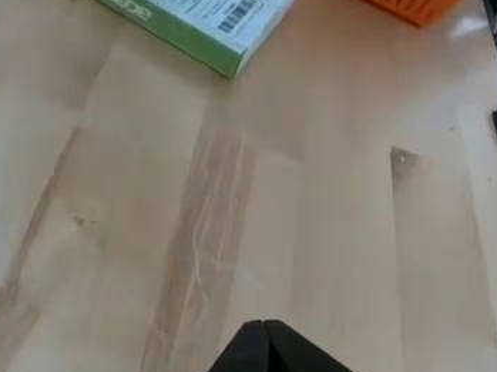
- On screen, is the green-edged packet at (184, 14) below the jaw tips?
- no
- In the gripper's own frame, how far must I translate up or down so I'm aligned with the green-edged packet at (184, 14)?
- up by 3.4 inches
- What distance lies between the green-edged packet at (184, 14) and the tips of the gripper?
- approx. 6.5 inches
